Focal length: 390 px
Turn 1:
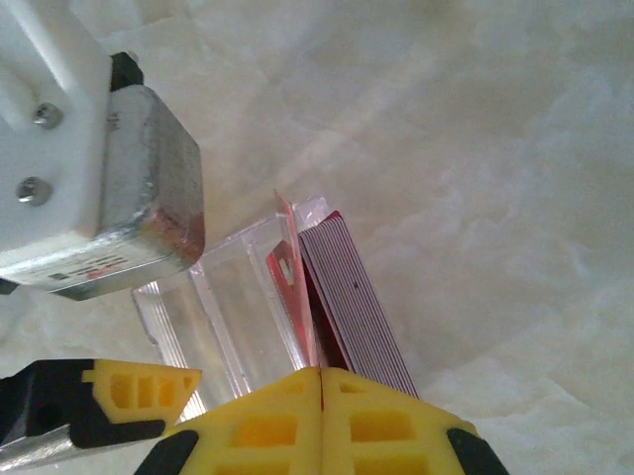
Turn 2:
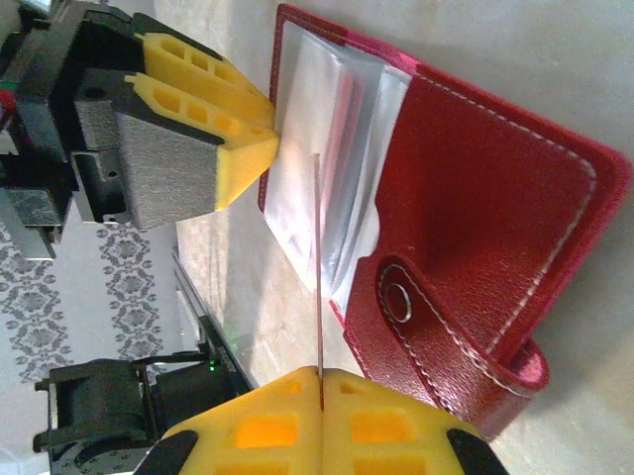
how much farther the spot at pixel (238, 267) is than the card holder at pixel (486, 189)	21.7 centimetres.
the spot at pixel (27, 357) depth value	57.9 centimetres.
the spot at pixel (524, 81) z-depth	8.3 centimetres.
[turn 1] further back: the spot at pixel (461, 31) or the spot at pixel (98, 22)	The spot at pixel (98, 22).
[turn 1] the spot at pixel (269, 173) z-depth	21.3 centimetres.
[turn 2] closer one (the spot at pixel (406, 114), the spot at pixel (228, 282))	The spot at pixel (406, 114).
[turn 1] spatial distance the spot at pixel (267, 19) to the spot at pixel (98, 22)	10.8 centimetres.
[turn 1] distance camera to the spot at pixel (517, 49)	19.1 centimetres.
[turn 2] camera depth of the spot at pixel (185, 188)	15.4 centimetres.
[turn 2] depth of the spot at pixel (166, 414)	32.2 centimetres.
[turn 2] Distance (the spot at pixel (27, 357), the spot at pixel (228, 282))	45.2 centimetres.
